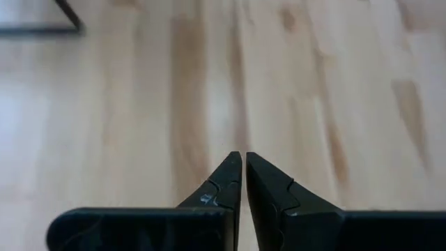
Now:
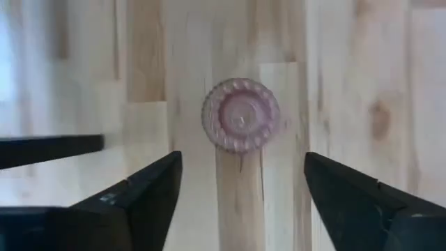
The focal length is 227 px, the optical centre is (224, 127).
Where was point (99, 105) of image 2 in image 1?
[99, 17]
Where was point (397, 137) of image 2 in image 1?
[297, 33]
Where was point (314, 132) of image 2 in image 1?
[243, 30]
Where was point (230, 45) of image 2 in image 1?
out of view
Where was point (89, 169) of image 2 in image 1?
[84, 55]
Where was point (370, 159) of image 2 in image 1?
[282, 45]
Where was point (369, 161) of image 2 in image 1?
[281, 46]
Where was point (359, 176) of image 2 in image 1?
on the gripper
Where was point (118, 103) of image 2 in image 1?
[113, 16]
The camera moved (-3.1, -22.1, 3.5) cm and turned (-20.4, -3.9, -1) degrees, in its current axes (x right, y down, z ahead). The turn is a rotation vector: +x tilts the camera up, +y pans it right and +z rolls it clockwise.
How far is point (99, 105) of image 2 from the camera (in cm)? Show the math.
Match in image 1: (99, 17)
Lens distortion: small
Without the rotation = (99, 17) rotated by (20.4, 3.9, 1) degrees = (89, -105)
Parallax in y = -105 - 105 = -210 px
Pixels from centre = -105 - 127 = -232 px
Depth = (focal length * move down - pixels from centre * move ahead) / parallax = (227 * (-22.1) - (-232) * 3.5) / (-210) = (-5016.7 - (-812)) / (-210) = -4204.7 / (-210) = 20.0 cm
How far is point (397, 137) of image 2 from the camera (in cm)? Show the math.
Match in image 1: (297, 33)
Lens distortion: small
Without the rotation = (297, 33) rotated by (20.4, 3.9, 1) degrees = (340, -87)
Parallax in y = -87 - 137 = -224 px
Pixels from centre = -87 - 127 = -214 px
Depth = (focal length * move down - pixels from centre * move ahead) / parallax = (227 * (-22.1) - (-214) * 3.5) / (-224) = (-5016.7 - (-749)) / (-224) = -4267.7 / (-224) = 19.1 cm
